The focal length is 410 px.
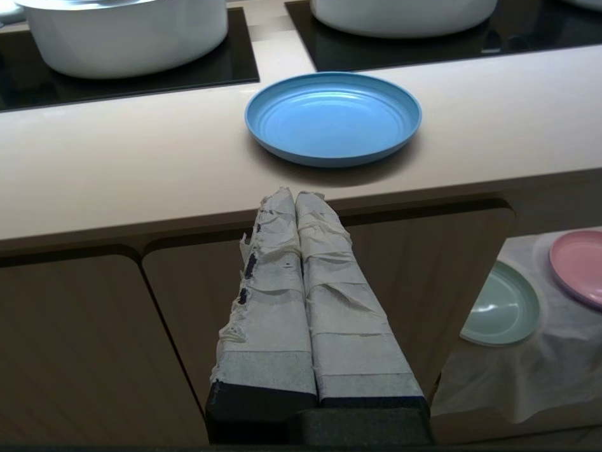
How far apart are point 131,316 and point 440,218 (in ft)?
1.19

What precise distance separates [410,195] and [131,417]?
0.57m

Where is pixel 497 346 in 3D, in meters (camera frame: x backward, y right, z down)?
(-0.756, 0.342, 0.212)

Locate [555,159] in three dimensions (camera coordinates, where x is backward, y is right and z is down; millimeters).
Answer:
(-452, 261, -68)

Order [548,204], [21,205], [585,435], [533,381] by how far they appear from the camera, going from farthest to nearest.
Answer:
1. [585,435]
2. [533,381]
3. [548,204]
4. [21,205]

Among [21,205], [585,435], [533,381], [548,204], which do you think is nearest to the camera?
[21,205]

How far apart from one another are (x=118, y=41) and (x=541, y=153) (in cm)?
54.1

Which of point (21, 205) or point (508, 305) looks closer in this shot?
point (21, 205)

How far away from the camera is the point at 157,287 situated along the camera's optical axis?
1.444ft

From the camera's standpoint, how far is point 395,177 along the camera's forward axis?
431mm

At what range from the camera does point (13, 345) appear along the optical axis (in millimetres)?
471

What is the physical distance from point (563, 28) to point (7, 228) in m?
0.85

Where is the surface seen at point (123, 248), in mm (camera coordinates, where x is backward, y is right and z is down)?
(-401, -180, 23)

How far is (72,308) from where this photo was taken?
17.34 inches

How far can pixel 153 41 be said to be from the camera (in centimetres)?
56.5

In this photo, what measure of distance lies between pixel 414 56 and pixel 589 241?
22.65 inches

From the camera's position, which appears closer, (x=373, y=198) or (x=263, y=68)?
(x=373, y=198)

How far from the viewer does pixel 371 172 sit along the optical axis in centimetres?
43.8

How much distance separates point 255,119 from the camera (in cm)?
48.9

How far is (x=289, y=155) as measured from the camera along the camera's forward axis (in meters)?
0.42

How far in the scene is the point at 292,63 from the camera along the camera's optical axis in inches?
24.99

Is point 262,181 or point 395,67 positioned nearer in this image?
point 262,181

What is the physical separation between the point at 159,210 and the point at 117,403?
0.40m
